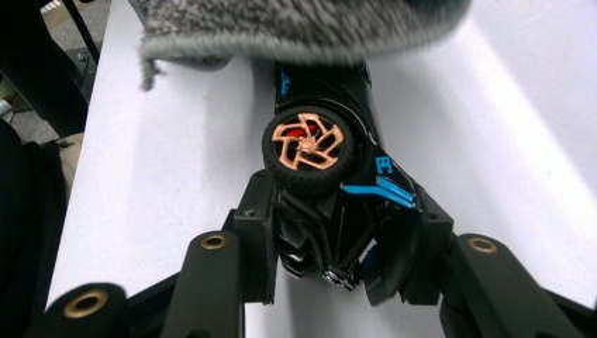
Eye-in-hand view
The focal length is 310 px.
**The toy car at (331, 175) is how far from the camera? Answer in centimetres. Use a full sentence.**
The toy car at (331, 175) lies at roughly 7.3 centimetres from the camera.

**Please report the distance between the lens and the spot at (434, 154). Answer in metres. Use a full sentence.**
The camera sees the spot at (434, 154) at a depth of 0.144 metres.

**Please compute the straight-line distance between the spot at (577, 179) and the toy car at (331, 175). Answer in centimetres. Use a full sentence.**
The spot at (577, 179) and the toy car at (331, 175) are 12.9 centimetres apart.

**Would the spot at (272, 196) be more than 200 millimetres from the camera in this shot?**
No.

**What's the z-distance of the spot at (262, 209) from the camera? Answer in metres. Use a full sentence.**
Seen from the camera, the spot at (262, 209) lies at a depth of 0.073 metres.

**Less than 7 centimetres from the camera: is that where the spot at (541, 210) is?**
No.

